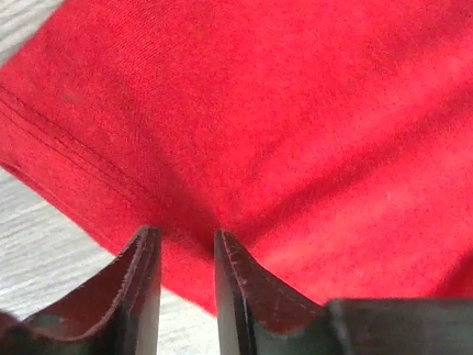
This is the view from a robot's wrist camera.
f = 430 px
**Question:** Is the pointing axis of your fingers within 0.03 m of the dark red T-shirt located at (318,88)?
**Answer:** No

**Question:** What forward distance along the tool axis separates the fingertips from the dark red T-shirt (m)?
**Answer:** 0.026 m

